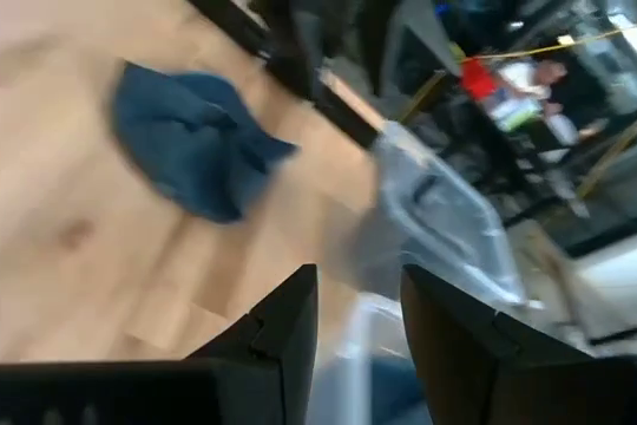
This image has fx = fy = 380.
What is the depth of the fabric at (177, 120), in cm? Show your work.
Real size ≈ 19.0 cm
Opposite edges: (124, 69), (256, 197)
Size in the image = √((256 − 124)² + (197 − 69)²) = 184 px
Depth = focal length × real size ÷ size in the image = 380 × 19.0 ÷ 184 = 39.2 cm
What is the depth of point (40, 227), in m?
0.29
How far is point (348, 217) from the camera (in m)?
0.59
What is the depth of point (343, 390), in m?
0.24
